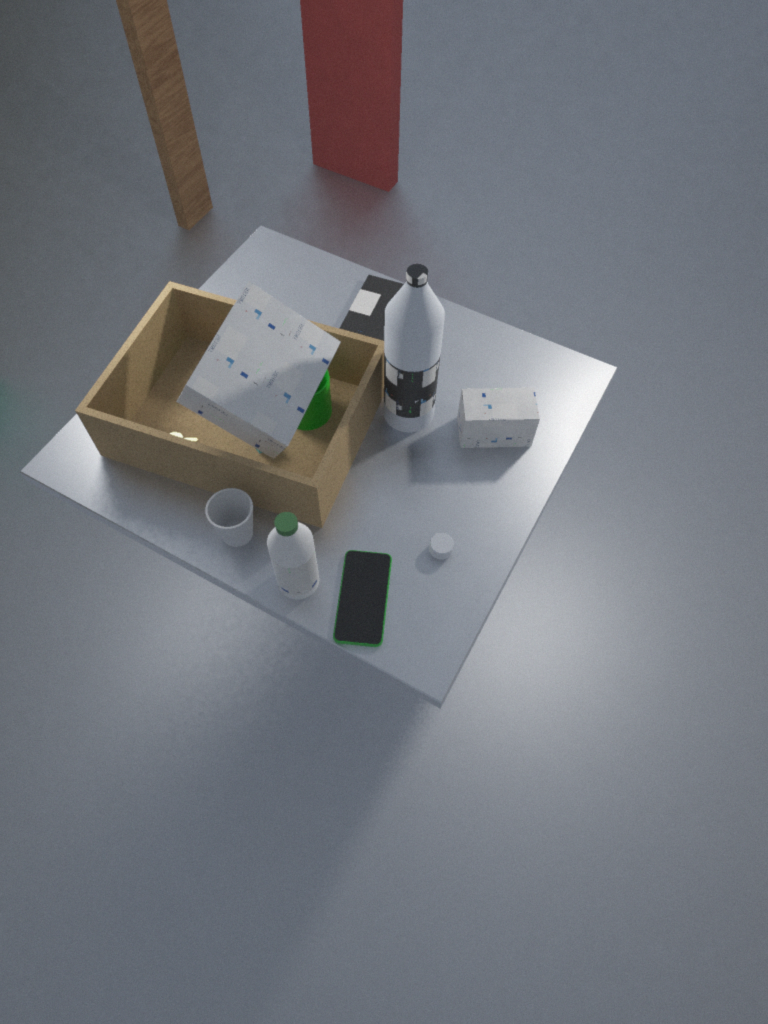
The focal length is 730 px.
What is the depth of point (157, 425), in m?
1.248
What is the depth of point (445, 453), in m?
1.229
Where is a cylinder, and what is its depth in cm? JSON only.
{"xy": [441, 546], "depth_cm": 111.7}
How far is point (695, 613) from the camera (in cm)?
189.6
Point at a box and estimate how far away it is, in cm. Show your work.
Location: (497, 417)
Edges: (457, 418), (539, 418)
Span in pixels = 539 - 457 = 82 px
Real span ~ 13.2 cm
Depth = focal length * real span / span in pixels = 730 * 13.2 / 82 = 117.5 cm
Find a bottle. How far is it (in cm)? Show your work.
Location: (412, 353)
Edges: (384, 347), (440, 348)
Span in pixels = sqrt((440 - 384)**2 + (348 - 347)**2) = 56 px
Real span ~ 8.4 cm
Depth = focal length * real span / span in pixels = 730 * 8.4 / 56 = 109.5 cm
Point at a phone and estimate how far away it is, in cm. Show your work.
Location: (363, 598)
Edges: (339, 595), (386, 601)
Span in pixels = sqrt((386 - 339)**2 + (601 - 595)**2) = 47 px
Real span ~ 7.0 cm
Depth = focal length * real span / span in pixels = 730 * 7.0 / 47 = 108.7 cm
